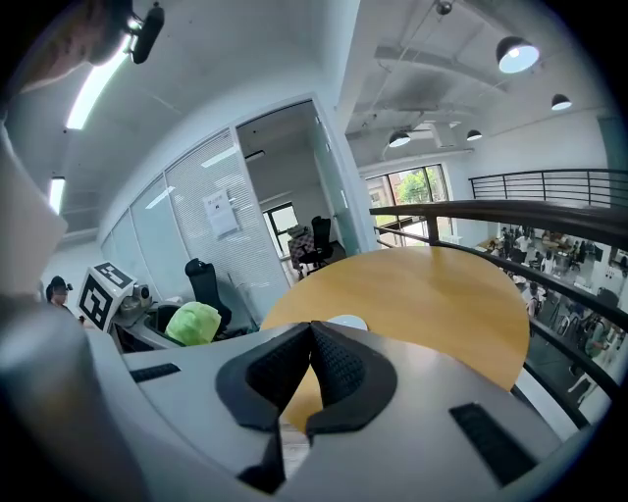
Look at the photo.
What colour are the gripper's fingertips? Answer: Black
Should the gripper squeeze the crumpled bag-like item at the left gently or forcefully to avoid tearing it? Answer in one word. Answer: Gently
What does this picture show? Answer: A gripper faces a round table beside a railing on an upper floor, with glass-walled offices to the left and people on the level below.
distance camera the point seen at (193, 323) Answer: 0.14 m
